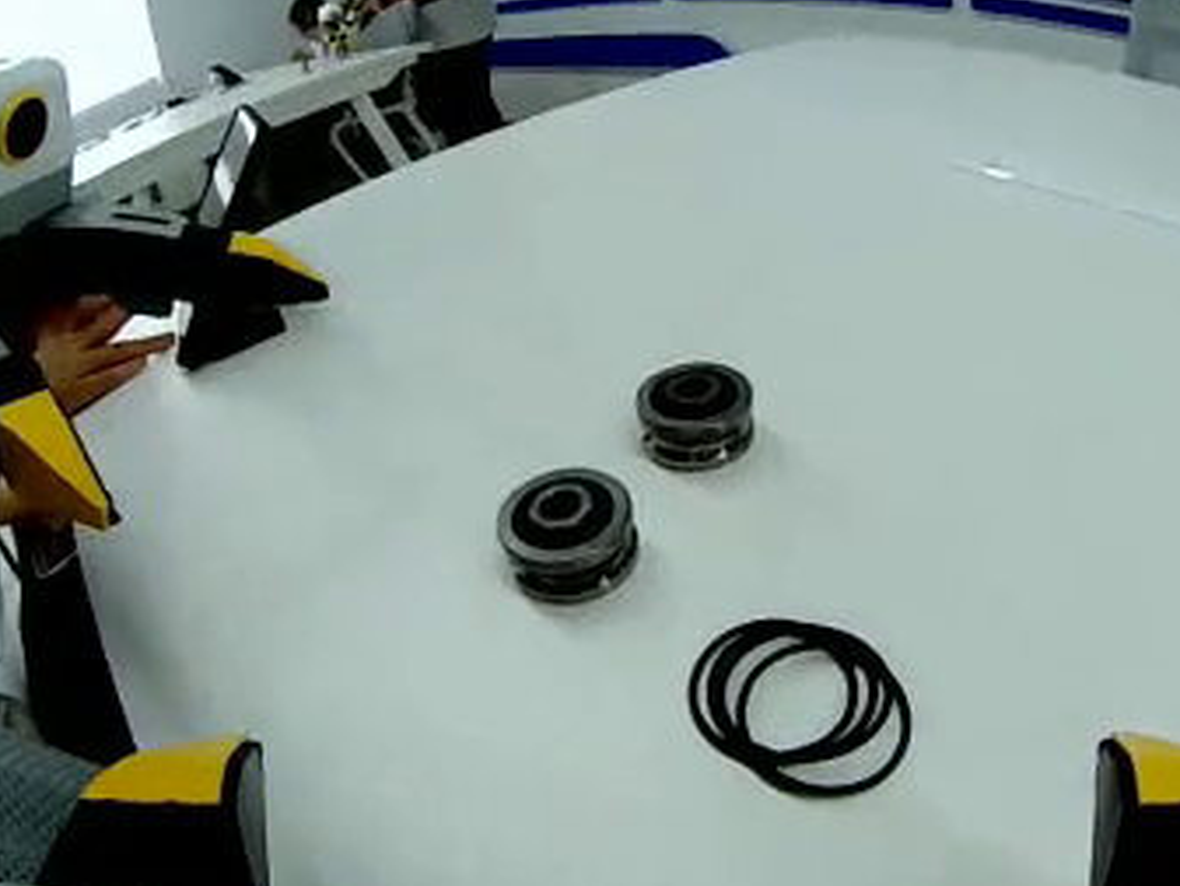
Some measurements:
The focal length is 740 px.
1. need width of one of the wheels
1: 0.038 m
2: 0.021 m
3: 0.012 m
1
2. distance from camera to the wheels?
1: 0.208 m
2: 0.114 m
1
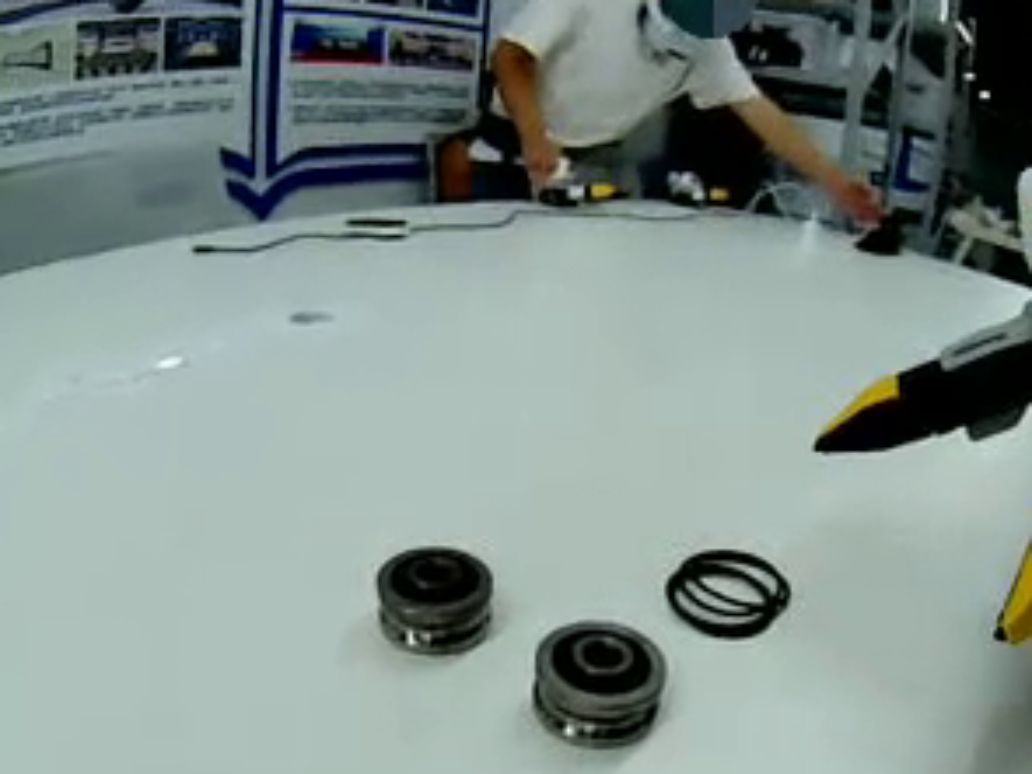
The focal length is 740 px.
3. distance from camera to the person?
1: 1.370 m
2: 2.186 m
1
